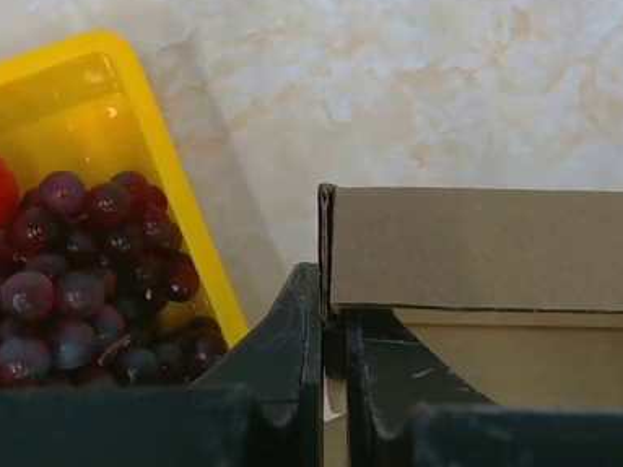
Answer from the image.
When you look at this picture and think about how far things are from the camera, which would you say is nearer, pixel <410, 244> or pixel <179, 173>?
Pixel <410, 244>.
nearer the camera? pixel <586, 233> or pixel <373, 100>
Pixel <586, 233>.
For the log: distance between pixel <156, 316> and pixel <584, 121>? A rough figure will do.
Roughly 29 cm.
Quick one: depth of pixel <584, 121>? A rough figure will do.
Roughly 40 cm.
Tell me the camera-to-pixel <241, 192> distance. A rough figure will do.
Roughly 38 cm.
